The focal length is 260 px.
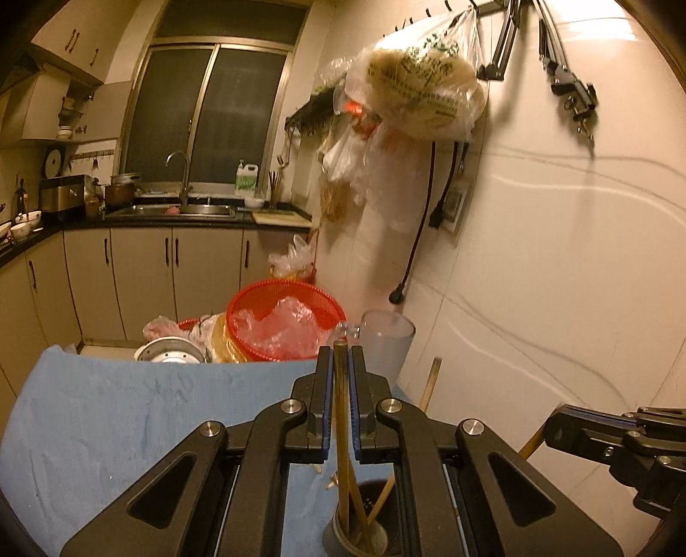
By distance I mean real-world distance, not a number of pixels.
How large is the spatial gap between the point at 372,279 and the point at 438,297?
271 mm

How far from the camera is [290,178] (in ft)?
5.360

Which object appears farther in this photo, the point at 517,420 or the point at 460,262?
the point at 460,262

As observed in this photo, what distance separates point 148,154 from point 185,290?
1076mm

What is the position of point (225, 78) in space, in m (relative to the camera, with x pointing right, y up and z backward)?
(-0.804, 1.437, -1.274)

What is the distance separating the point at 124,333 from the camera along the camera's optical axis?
1121 mm

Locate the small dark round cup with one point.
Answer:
(356, 534)

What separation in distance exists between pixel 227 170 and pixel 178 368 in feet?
5.330

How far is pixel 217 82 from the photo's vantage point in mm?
1261

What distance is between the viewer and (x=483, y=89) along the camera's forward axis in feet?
1.083

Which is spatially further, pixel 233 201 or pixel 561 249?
pixel 233 201

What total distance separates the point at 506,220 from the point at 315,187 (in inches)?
41.08

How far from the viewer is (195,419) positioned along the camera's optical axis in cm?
28.7

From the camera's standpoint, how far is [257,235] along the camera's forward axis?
122.9 centimetres

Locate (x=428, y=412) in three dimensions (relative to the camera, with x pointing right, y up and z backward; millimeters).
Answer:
(194, -286, -520)

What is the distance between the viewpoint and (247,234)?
1.209 meters

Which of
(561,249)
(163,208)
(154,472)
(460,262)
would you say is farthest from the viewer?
(163,208)

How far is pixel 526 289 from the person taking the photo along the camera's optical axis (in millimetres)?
336

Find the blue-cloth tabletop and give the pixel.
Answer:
(129, 420)
